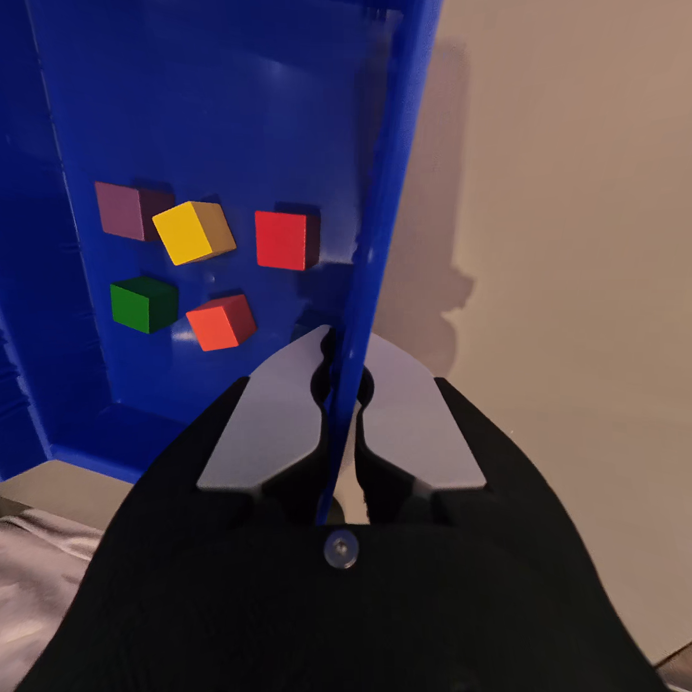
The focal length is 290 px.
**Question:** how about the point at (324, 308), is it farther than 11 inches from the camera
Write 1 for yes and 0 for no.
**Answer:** 0

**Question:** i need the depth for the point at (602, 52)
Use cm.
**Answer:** 11.4 centimeters

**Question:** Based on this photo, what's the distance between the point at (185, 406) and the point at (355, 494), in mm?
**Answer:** 155 millimeters

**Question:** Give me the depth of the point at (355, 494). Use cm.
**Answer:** 24.2 centimeters

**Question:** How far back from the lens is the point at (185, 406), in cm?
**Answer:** 22.7 centimeters

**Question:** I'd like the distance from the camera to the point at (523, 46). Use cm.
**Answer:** 11.7 centimeters

